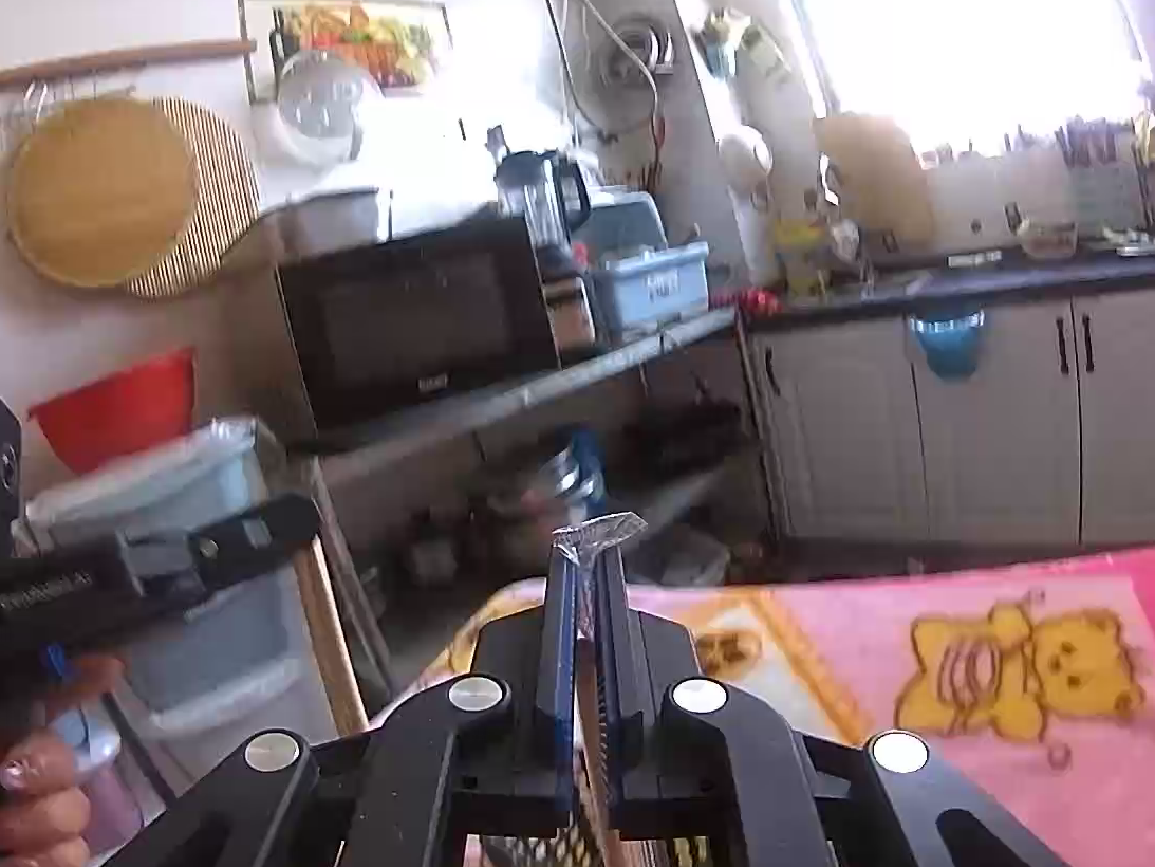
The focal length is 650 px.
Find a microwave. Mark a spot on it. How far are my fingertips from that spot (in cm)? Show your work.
Where the fingertips would meet: pixel (588, 586), depth ~ 12.9 cm
Microwave: pixel (338, 338), depth ~ 86.9 cm
Forward = object depth - fingertip depth = 86.9 - 12.9 = 74.0 cm
Right of the fingertips ~ -34.6 cm
Down from the fingertips ~ -13.3 cm
Total distance = sqrt(forward**2 + right**2 + down**2) = sqrt(74.0**2 + (-34.6)**2 + (-13.3)**2) = 82.8 cm
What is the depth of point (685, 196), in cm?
191.2
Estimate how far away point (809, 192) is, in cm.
167.1
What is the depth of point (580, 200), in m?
1.276
